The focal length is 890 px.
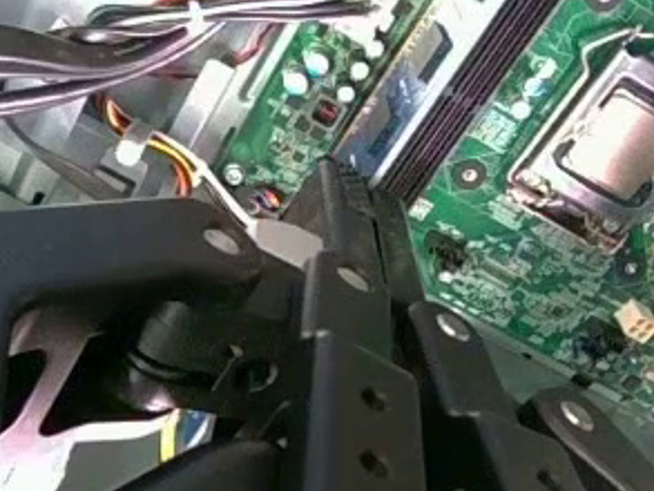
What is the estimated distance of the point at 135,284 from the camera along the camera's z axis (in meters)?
0.101

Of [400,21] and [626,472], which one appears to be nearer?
[626,472]

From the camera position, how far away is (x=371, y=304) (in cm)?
12.4

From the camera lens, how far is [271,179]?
0.326m

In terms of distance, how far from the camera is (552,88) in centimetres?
31.0

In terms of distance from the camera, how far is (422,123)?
309 mm

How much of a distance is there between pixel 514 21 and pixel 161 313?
220 mm

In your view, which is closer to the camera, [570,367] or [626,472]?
[626,472]

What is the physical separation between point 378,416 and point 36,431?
0.038 meters

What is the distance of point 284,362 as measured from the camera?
0.107 m

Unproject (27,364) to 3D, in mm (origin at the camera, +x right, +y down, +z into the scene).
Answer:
(-34, 13, 97)

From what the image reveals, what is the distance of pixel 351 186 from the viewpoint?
166 millimetres

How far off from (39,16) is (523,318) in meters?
0.216

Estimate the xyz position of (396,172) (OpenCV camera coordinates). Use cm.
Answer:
(2.4, -2.6, 31.9)

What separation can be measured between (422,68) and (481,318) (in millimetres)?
109

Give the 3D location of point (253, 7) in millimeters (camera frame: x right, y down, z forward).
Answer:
(-20, -65, 243)

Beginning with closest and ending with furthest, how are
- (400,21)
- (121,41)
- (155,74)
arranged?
(121,41), (400,21), (155,74)

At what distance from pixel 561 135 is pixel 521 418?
20.9cm

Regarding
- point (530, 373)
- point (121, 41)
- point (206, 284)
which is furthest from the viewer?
point (530, 373)

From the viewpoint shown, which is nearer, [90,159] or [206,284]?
[206,284]

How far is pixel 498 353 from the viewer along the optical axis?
363 mm

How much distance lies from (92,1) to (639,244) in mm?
219

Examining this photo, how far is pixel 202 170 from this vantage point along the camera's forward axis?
1.021 feet
